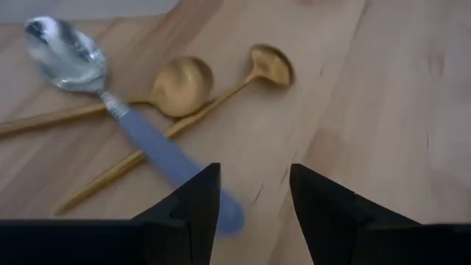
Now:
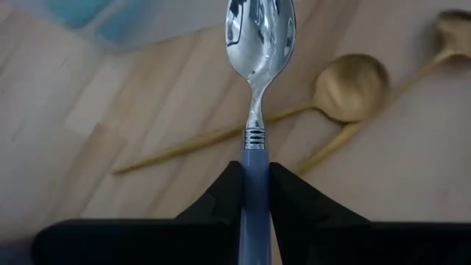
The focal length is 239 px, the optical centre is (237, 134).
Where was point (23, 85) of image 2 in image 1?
out of view
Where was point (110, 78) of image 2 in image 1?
out of view
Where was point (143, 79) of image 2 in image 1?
out of view
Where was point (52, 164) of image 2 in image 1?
out of view
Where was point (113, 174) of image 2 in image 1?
out of view
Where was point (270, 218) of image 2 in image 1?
on the gripper
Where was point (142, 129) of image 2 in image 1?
out of view
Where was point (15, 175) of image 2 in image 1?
out of view
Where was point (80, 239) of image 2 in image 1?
on the gripper
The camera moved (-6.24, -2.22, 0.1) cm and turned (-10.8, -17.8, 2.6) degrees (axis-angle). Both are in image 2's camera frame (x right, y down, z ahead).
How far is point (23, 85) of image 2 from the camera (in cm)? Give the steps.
In image 1: out of view, so can't triangulate
Estimated depth ≈ 17.2 cm
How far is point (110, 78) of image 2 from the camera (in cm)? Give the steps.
In image 1: out of view, so can't triangulate
Estimated depth ≈ 16.7 cm
